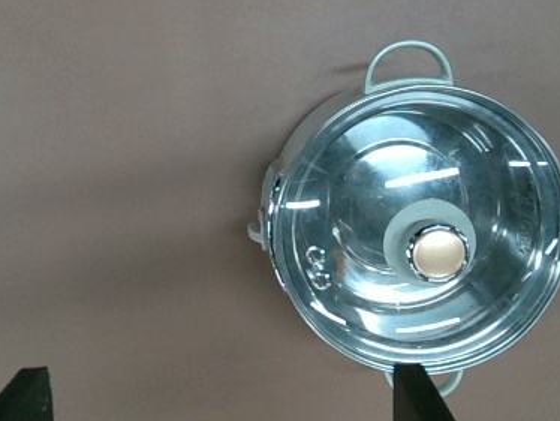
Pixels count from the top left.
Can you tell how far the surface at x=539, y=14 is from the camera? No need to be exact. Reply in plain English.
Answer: In camera coordinates, the surface at x=539, y=14 has a depth of 564 millimeters.
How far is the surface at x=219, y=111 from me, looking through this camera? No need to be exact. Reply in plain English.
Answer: In this image, the depth of the surface at x=219, y=111 is roughly 585 millimeters.
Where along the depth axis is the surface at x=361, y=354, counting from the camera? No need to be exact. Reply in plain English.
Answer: Looking through the camera, the surface at x=361, y=354 is about 497 millimeters away.
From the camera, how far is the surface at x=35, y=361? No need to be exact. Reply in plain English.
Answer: The depth of the surface at x=35, y=361 is 642 millimeters.
